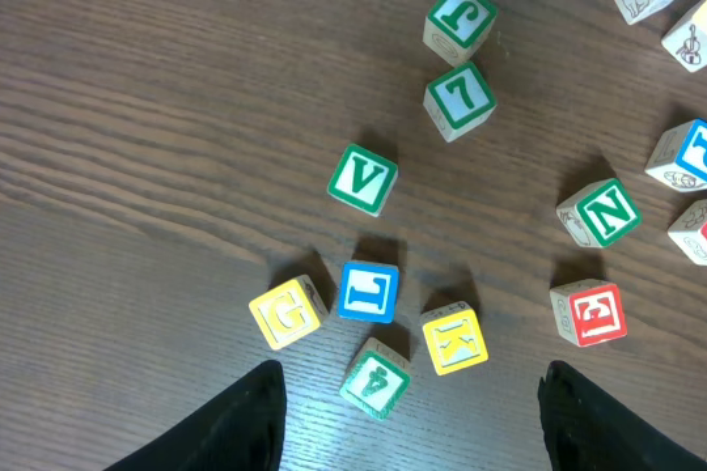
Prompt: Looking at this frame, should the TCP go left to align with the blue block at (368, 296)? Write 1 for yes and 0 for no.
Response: 1

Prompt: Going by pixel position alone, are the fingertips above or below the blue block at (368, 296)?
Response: below

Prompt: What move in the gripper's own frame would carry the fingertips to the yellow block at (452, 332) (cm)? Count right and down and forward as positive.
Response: [2, 8, 12]

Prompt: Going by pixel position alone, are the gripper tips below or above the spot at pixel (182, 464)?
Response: above

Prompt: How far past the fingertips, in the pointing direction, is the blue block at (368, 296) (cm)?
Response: 12

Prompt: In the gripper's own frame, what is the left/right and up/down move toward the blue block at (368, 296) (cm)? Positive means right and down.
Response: [-2, 6]

